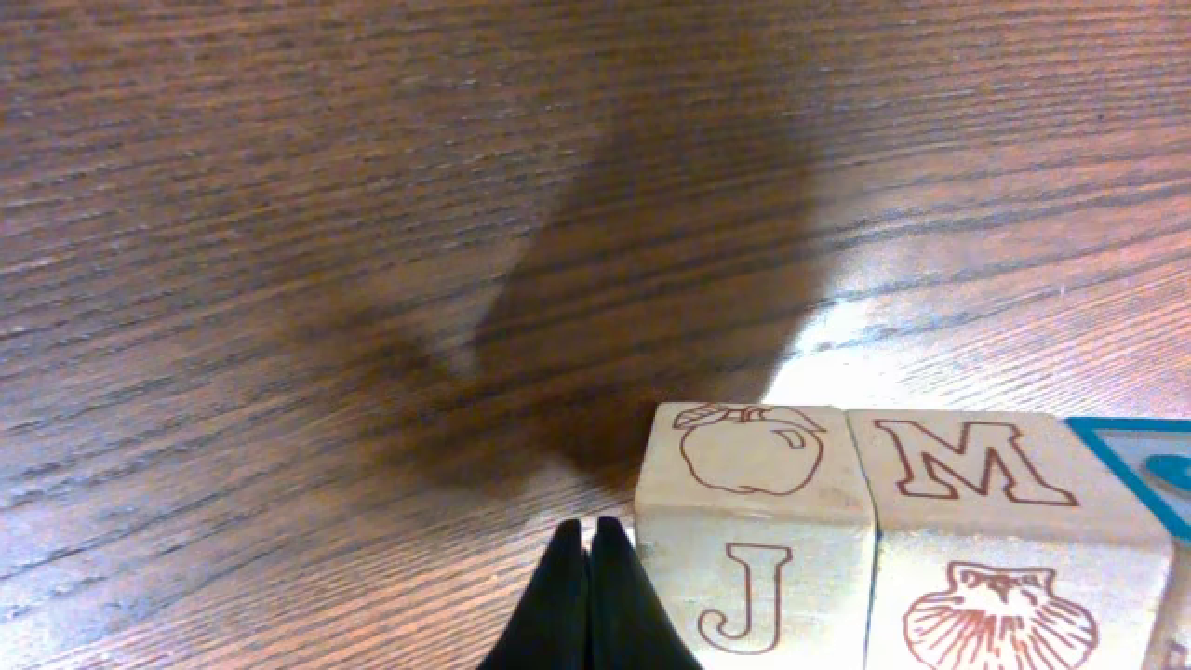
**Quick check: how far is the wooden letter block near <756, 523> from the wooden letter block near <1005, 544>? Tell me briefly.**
The distance is about 3.0 cm.

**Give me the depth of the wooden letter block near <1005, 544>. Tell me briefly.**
Around 7.5 cm.

